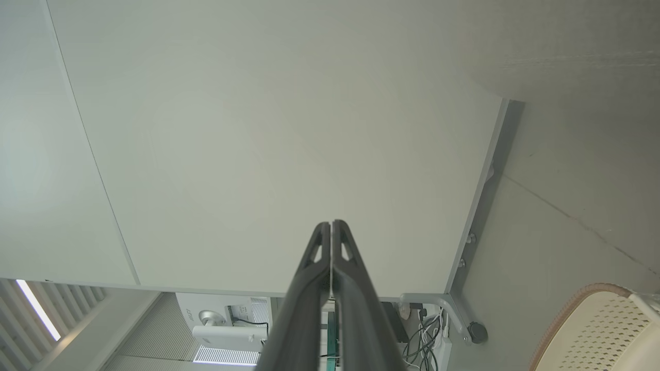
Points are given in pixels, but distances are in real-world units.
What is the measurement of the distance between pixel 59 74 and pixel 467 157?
3.363 ft

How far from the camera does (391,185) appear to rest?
2.216 feet

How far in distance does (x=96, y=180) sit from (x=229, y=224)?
391mm

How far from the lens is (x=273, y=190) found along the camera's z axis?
69.8 centimetres

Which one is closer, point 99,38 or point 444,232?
point 99,38

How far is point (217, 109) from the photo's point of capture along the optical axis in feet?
1.989

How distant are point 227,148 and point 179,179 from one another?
0.565 ft

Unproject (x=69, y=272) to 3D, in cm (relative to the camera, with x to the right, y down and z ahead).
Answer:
(-89.9, 30.6, 84.1)

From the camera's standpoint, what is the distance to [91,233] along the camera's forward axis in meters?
0.775

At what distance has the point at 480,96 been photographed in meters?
0.574

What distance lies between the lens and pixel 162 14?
522 millimetres

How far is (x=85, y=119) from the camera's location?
622mm

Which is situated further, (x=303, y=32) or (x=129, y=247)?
(x=129, y=247)

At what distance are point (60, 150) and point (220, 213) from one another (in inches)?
18.16

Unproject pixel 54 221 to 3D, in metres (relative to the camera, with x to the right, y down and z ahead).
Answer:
(-0.864, 0.114, 0.762)

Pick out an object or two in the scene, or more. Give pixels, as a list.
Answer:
- basket (598, 329)

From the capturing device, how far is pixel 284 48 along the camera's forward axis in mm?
548
